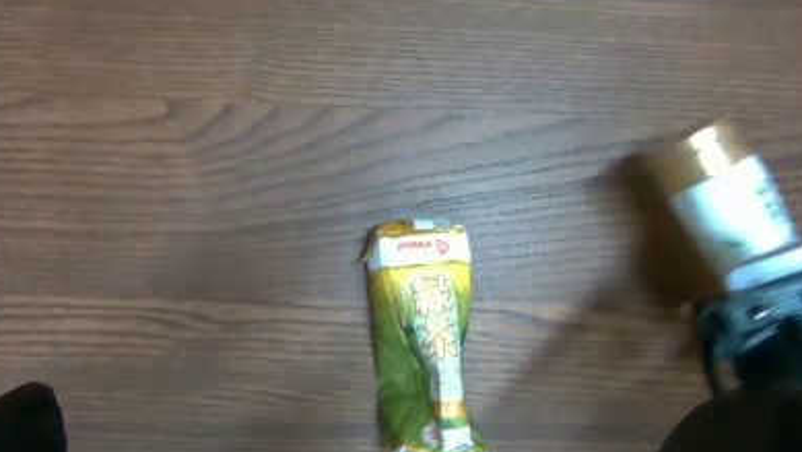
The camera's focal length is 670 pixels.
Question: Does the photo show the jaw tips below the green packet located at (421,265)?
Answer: yes

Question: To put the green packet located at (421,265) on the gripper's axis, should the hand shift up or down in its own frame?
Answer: down

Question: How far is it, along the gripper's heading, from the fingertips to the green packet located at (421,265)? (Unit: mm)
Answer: 244

